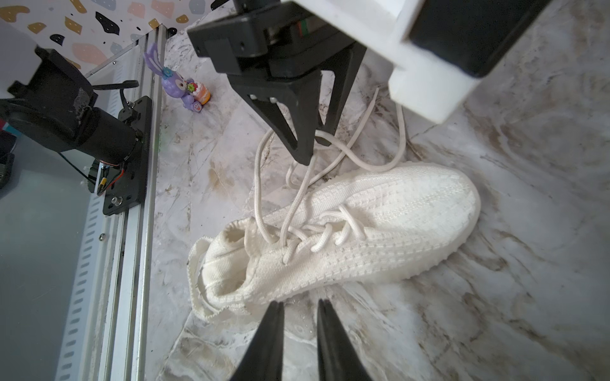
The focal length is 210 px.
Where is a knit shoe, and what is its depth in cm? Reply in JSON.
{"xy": [376, 226], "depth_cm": 16.4}
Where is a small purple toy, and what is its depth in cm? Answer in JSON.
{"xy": [191, 91], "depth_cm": 32.0}
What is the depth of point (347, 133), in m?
0.239
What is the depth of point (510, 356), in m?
0.143
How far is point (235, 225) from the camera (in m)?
0.165
